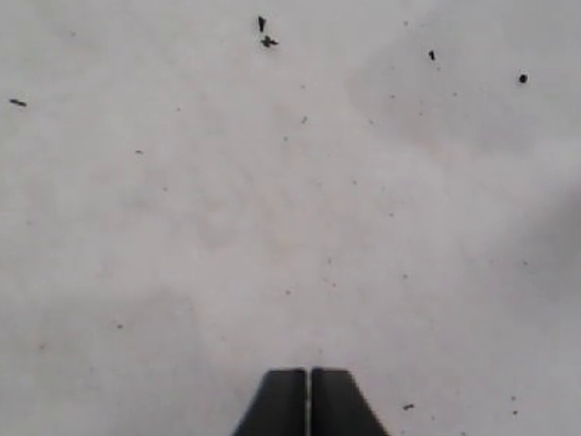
**Question:** Which is the far one, the point at <3, 319> or the point at <535, 401>? Use a full sentence.
**Answer:** Seen from the camera, of the point at <3, 319> and the point at <535, 401> the further one is the point at <535, 401>.

**Question:** What's the distance from my viewpoint to the point at <181, 410>? Give it in cm. Use a full sentence.
**Answer:** The photo places the point at <181, 410> at a depth of 16.6 cm.

**Question:** In this image, is the point at <43, 46> over 7.7 cm away from the camera? Return a boolean.
**Answer:** True

**Question:** How much distance separates the camera from the point at <74, 24>? Give it in cm. Answer in a sentence.
**Answer:** The distance between the camera and the point at <74, 24> comes out to 19.0 cm.

**Question:** Could you estimate how far the point at <368, 305> is from the camera? Give it in cm. Use a full sentence.
**Answer:** The camera is separated from the point at <368, 305> by 19.9 cm.

**Question:** Quick one: depth of the point at <237, 288>? Give it in cm. Use a full sentence.
**Answer:** From the lens, the point at <237, 288> is about 18.3 cm away.

**Question:** Estimate the distance that separates the point at <535, 401> and the point at <181, 410>. Give it in cm. Use a full sentence.
**Answer:** From the point at <535, 401> to the point at <181, 410> it is 10.7 cm.

